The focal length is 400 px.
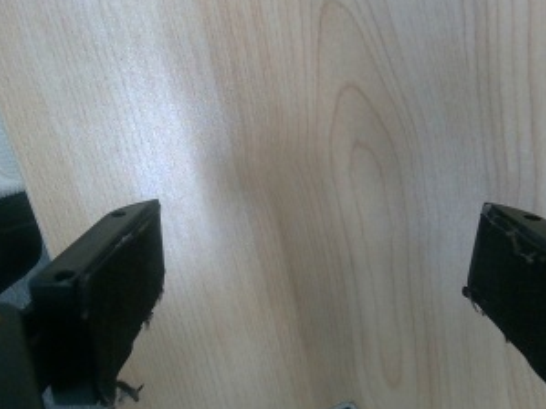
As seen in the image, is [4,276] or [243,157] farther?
[4,276]

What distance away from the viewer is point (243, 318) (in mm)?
161

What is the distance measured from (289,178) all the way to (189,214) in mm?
41

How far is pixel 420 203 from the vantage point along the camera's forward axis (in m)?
0.15

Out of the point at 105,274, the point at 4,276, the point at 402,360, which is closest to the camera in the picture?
the point at 105,274

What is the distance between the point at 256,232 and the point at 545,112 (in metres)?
0.12

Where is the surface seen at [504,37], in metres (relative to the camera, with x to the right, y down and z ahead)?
(0.083, -0.060, 0.141)

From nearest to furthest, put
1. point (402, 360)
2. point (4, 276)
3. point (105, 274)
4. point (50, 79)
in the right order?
point (105, 274) < point (50, 79) < point (402, 360) < point (4, 276)

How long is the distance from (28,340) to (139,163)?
96 mm

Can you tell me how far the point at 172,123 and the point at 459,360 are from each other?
15.1cm

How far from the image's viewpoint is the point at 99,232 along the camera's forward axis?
0.262 feet

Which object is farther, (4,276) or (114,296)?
(4,276)

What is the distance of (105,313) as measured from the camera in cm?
7.0

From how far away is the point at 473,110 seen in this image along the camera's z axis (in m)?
0.15

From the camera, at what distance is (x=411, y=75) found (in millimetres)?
143

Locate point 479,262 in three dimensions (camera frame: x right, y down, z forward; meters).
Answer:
(0.049, 0.014, 0.094)

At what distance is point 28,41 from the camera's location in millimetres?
139

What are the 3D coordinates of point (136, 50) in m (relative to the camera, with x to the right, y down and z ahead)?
(-0.048, -0.055, 0.140)

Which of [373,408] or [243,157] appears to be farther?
[373,408]

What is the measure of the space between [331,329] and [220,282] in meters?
0.05

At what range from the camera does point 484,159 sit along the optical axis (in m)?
0.15

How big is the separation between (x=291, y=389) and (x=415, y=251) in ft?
0.26

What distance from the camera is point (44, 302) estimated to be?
6.2cm
